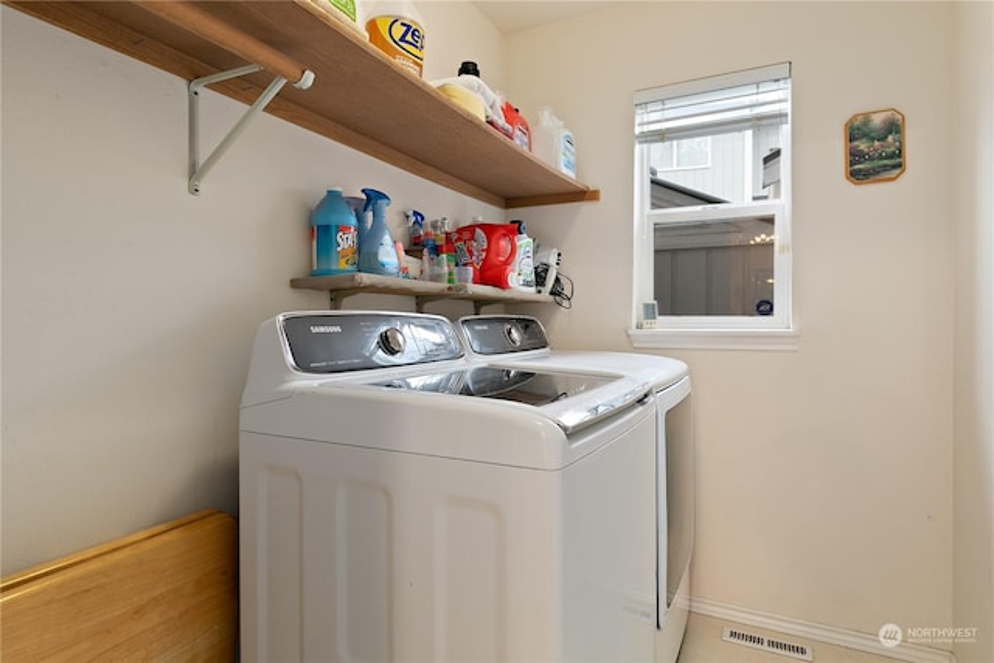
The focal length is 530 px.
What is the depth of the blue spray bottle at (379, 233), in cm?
149.1
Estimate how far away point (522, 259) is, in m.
2.06
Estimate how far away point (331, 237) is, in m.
1.41
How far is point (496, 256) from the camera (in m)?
1.95
